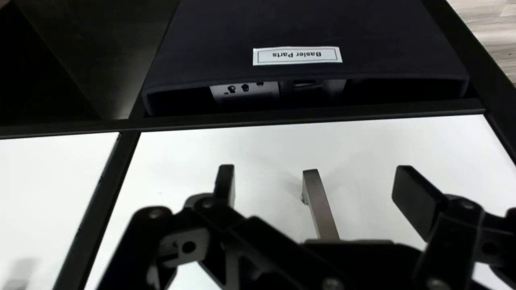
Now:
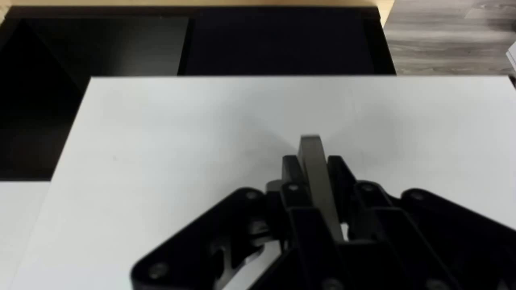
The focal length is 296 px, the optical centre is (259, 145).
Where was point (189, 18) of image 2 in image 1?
out of view
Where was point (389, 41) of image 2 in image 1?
hidden
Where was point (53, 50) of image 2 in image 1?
[45, 36]
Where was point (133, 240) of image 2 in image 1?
out of view
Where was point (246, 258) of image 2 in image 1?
on the gripper
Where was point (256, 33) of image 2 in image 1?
out of view
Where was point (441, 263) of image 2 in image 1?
on the gripper
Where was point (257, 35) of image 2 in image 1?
out of view
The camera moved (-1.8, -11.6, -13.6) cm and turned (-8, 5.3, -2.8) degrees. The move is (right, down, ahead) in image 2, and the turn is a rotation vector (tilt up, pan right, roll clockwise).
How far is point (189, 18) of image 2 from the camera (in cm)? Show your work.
In image 1: out of view, so can't triangulate
Depth by eye ≈ 60.4 cm
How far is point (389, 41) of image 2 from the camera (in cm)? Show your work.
In image 1: hidden, so can't triangulate
Depth by eye ≈ 185.1 cm
